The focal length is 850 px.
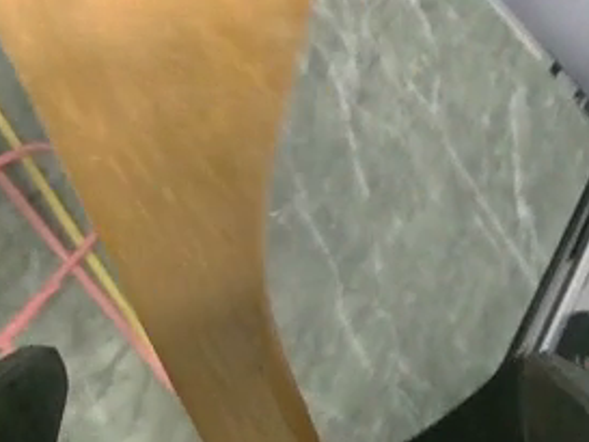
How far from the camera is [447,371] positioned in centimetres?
51.1

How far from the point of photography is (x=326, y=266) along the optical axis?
1.581 feet

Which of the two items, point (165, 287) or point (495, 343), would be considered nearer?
point (165, 287)

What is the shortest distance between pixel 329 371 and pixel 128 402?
0.383ft

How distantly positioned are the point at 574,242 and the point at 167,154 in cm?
53.2

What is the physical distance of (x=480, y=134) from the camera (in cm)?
56.7

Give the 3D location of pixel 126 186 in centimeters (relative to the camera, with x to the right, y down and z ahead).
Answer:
(-2.3, -0.5, 11.7)

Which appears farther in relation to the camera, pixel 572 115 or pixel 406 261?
pixel 572 115

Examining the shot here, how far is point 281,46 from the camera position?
0.10m

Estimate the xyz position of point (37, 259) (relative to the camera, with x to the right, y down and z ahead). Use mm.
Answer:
(-120, 19, 399)

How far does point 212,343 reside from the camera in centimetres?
13.9

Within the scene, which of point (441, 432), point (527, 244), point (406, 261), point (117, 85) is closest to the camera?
point (117, 85)

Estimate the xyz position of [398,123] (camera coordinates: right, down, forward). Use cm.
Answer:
(6.5, -6.0, 53.1)

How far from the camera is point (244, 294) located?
0.13 m

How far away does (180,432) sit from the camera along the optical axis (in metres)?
0.42

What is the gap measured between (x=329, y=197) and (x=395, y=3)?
14.6 cm

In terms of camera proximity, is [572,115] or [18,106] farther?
[572,115]

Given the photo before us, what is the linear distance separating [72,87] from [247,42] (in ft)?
0.07

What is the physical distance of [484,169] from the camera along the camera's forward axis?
0.56 meters

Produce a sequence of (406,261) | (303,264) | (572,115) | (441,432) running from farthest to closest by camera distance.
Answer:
1. (572,115)
2. (406,261)
3. (303,264)
4. (441,432)

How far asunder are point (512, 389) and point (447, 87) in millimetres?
395

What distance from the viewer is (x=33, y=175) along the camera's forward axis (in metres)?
0.41
